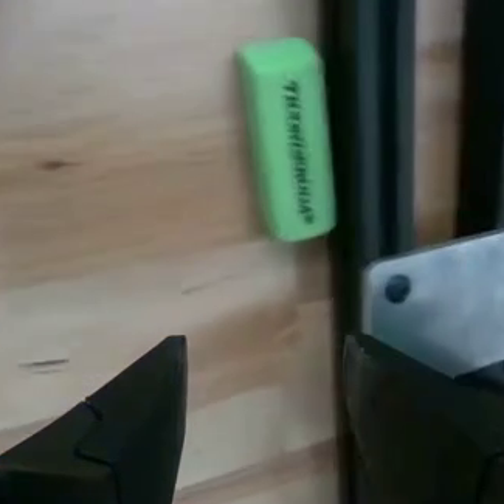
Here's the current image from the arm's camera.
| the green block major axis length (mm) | 60 |
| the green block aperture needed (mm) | 24 |
